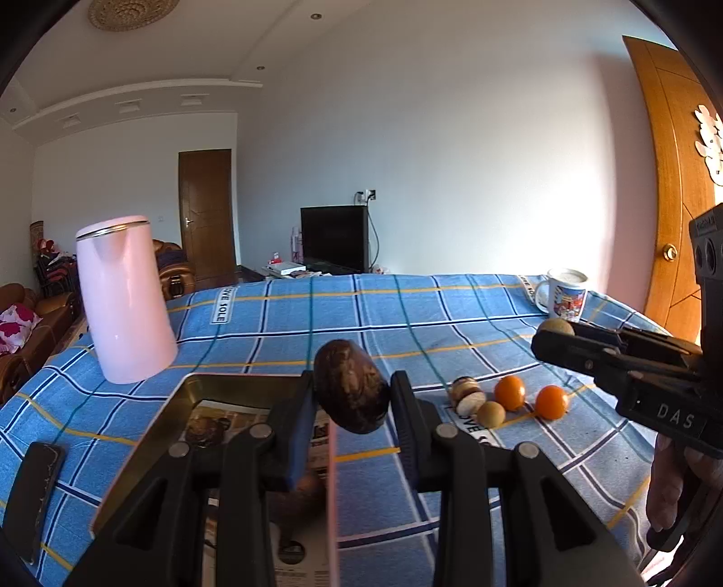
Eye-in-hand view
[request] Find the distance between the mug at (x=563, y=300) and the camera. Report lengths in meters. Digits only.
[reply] 0.414
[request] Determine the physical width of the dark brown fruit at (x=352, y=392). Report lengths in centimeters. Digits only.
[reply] 2.8
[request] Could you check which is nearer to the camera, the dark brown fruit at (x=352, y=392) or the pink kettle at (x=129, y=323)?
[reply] dark brown fruit
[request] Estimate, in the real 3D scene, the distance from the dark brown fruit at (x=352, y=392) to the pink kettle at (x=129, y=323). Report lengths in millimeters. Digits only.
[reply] 333
